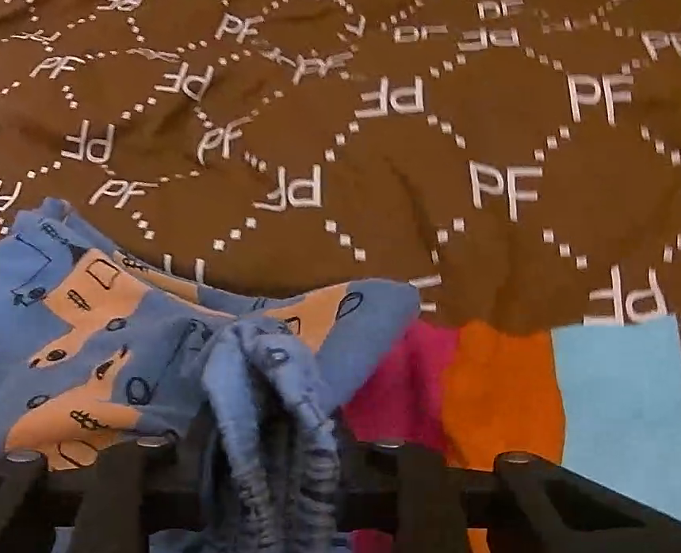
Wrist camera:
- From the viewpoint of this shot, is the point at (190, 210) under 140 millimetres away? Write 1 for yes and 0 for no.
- 0
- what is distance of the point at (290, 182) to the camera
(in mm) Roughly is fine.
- 268 millimetres
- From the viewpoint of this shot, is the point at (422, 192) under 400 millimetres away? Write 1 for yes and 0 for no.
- 1
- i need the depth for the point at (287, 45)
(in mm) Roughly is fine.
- 395 millimetres
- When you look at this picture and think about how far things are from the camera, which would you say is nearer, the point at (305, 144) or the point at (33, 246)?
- the point at (33, 246)
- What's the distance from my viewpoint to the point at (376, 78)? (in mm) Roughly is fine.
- 289 millimetres
